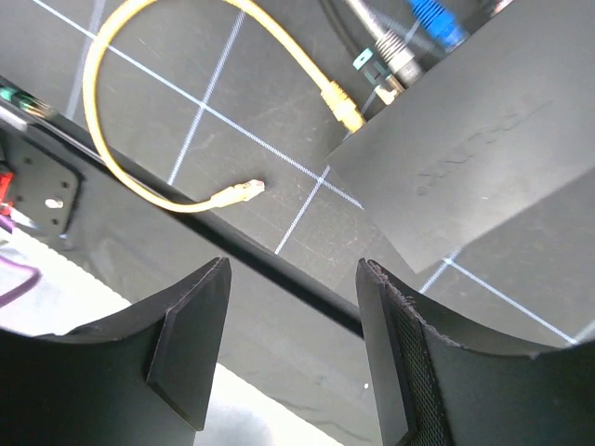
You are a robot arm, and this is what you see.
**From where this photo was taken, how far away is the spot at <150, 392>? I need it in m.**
0.071 m

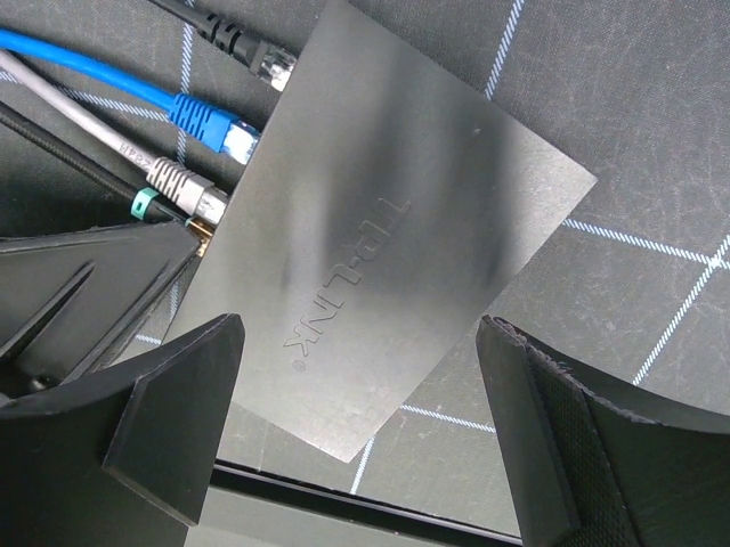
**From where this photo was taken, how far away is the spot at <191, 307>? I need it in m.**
0.178 m

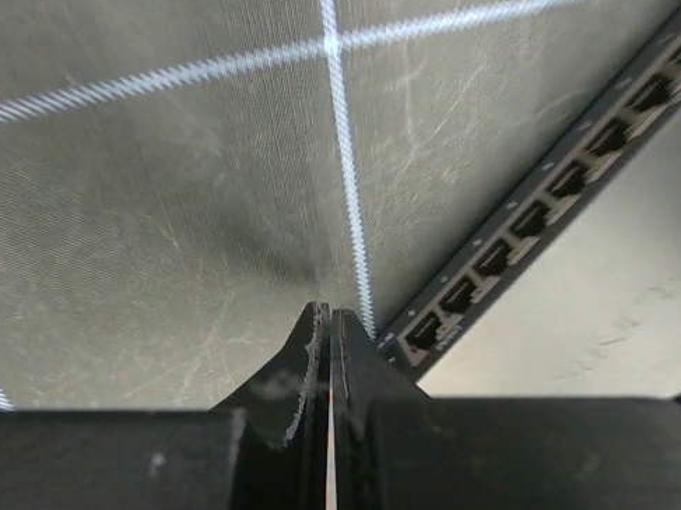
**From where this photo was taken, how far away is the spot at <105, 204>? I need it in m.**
0.128 m

